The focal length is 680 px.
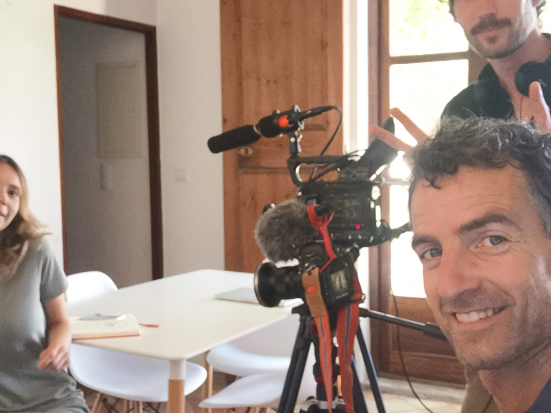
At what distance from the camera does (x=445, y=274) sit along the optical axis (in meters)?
0.87

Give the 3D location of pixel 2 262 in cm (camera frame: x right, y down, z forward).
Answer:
(-85, 18, 207)

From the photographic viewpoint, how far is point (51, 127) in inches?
143

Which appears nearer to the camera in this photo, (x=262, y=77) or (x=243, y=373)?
(x=243, y=373)

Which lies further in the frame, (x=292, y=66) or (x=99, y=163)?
(x=99, y=163)

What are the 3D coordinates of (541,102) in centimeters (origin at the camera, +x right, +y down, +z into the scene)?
(44, -17, 114)

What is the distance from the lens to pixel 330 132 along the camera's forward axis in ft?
12.4

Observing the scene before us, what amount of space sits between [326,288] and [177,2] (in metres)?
3.38

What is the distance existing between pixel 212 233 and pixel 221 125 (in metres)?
0.67

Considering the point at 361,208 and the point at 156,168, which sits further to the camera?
the point at 156,168

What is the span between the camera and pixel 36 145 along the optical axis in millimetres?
3534

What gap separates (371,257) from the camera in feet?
13.4

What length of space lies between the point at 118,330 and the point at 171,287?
748 mm

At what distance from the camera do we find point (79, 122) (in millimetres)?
4657

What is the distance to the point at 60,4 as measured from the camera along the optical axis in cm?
363

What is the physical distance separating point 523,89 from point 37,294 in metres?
1.52

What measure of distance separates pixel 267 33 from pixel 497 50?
2.62 metres

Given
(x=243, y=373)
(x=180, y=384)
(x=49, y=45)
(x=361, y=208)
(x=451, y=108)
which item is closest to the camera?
(x=361, y=208)

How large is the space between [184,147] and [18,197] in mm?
2163

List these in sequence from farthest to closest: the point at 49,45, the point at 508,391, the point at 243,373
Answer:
the point at 49,45, the point at 243,373, the point at 508,391

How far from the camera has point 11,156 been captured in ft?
10.6

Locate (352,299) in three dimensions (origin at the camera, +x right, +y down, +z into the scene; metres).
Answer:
(0.14, 0.17, 1.26)

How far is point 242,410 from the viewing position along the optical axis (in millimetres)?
3495
